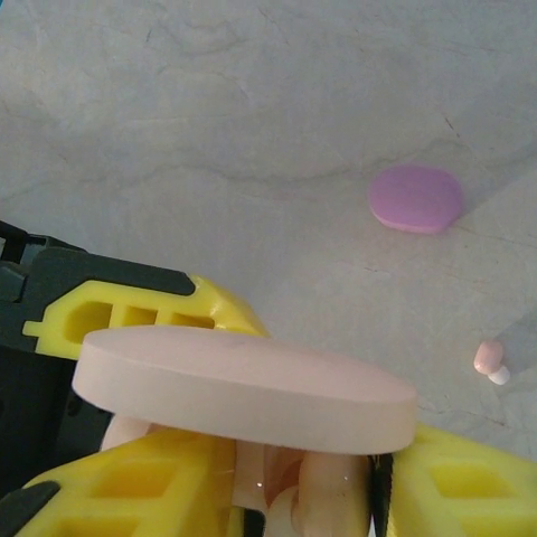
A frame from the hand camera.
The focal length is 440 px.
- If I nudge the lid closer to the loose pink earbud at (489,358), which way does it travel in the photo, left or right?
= right
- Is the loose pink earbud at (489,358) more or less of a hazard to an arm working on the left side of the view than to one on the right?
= less
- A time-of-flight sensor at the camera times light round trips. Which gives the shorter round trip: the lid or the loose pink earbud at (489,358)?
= the lid
